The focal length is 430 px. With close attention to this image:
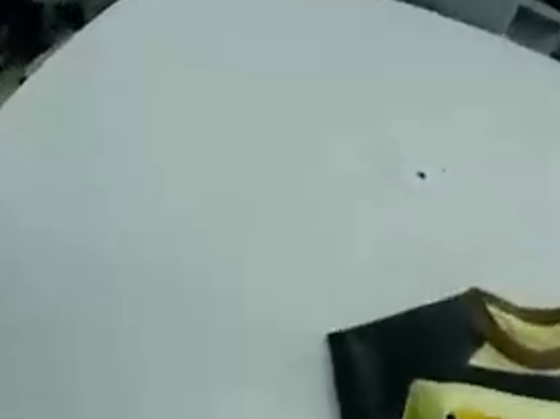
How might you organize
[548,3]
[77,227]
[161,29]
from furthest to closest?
[548,3] > [161,29] > [77,227]

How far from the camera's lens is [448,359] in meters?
0.269

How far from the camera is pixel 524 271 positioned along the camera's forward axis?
13.58 inches

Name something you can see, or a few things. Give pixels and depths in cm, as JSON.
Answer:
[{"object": "white counter", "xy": [165, 189], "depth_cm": 35.6}]

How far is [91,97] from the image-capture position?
16.91 inches

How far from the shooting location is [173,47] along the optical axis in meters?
0.523

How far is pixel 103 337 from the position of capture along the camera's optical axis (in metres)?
0.260

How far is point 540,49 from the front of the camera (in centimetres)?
177.3

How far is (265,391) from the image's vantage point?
9.87 inches

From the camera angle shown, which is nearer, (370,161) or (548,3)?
(370,161)

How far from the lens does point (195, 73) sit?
0.485 m

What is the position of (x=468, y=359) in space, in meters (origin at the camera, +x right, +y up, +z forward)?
(0.131, -0.110, 0.271)

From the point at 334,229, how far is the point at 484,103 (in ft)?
1.233

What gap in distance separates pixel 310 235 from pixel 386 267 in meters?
0.067

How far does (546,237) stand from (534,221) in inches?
0.93

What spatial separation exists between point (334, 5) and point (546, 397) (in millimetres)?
719

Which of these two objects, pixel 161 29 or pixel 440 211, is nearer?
pixel 440 211

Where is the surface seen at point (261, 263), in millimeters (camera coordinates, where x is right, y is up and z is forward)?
(-14, -40, 318)
